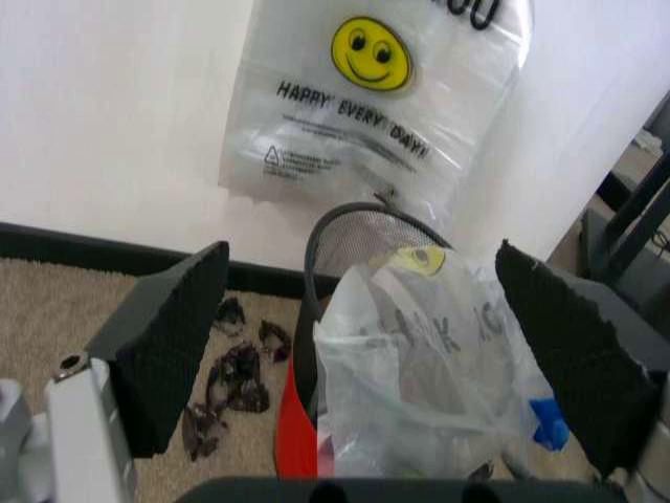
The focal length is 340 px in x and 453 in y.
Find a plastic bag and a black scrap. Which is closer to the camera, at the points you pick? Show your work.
Plastic bag: at (366, 100), depth ≈ 44.5 cm
Black scrap: at (268, 330), depth ≈ 58.5 cm
Comparison: 44.5 < 58.5
Closer: plastic bag
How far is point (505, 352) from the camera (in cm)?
35.0
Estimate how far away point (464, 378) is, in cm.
30.6
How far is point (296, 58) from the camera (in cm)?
37.9
